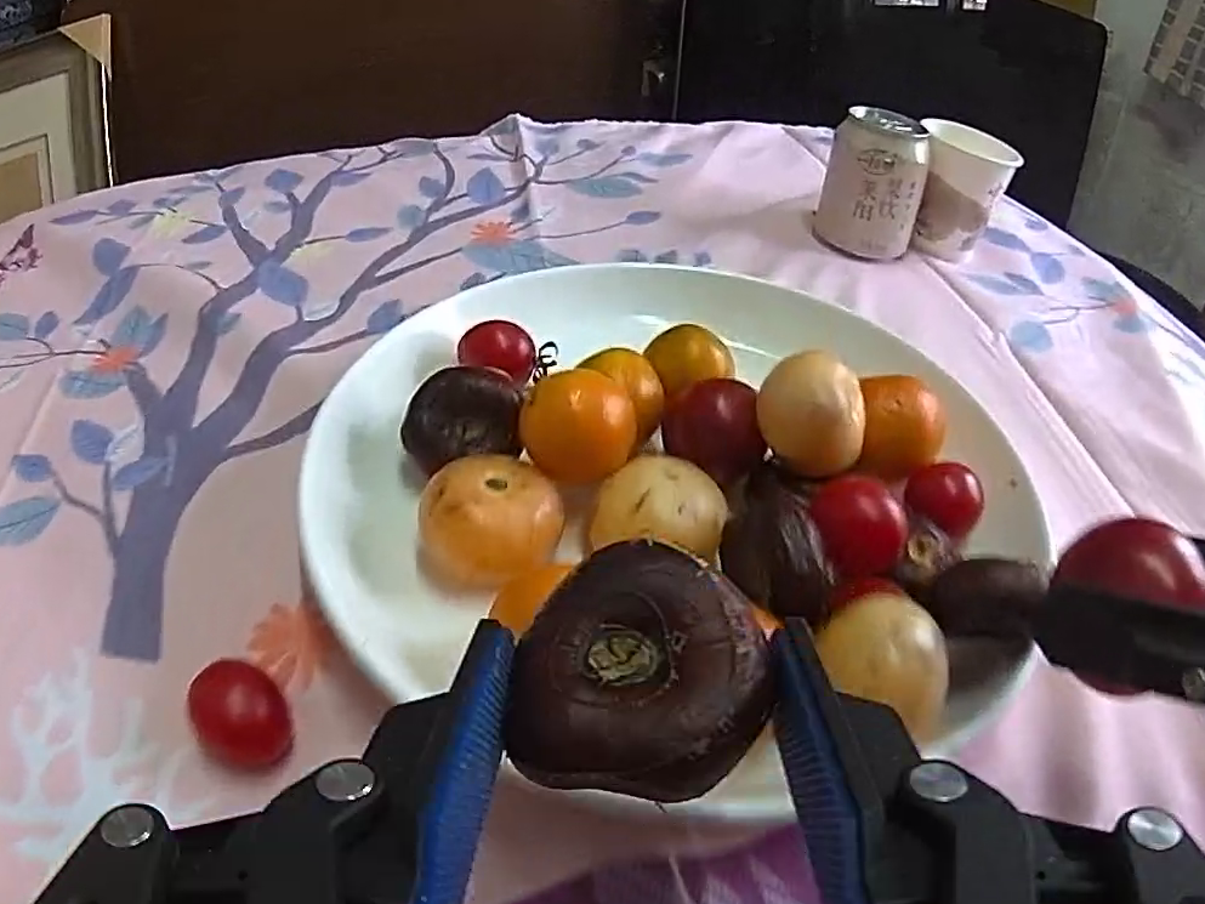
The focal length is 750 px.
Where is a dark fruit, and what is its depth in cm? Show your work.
Pixel: (638, 689)
Endpoints: (516, 651), (770, 688)
Size in the image = sqrt((770 - 516)^2 + (688 - 651)^2) = 257 px
True size ≈ 4.0 cm
Depth = focal length * true size / size in the image = 750 * 4.0 / 257 = 11.7 cm
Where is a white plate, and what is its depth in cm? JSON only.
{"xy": [403, 630], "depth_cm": 20.1}
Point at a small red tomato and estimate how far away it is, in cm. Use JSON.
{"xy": [240, 717], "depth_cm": 16.9}
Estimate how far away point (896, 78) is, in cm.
110.7
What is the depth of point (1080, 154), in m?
1.302
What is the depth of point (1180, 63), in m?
1.050
